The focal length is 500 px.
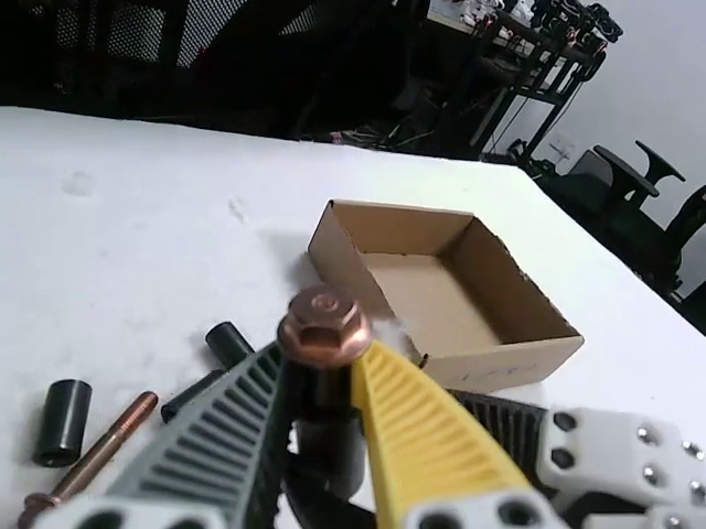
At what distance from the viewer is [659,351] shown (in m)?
0.484

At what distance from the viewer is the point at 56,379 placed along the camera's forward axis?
235 millimetres

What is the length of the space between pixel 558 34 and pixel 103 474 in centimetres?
262.6

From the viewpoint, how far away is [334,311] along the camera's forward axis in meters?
0.107

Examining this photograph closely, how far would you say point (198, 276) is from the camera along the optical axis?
12.57 inches

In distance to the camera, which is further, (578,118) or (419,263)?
(578,118)

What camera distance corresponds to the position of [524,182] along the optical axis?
706 mm

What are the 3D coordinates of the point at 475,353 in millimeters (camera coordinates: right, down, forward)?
(71, 52, 291)

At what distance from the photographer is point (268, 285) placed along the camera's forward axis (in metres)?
0.338

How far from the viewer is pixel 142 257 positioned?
31.3cm

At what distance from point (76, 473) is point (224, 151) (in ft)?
0.999

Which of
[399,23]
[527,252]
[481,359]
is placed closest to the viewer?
[481,359]

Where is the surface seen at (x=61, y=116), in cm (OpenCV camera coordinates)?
(-23.0, -11.6, 39.1)

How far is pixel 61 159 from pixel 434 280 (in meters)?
0.295

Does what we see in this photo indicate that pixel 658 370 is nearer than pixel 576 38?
Yes

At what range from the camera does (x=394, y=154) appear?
0.590 metres

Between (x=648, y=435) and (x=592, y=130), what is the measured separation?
3.019 m

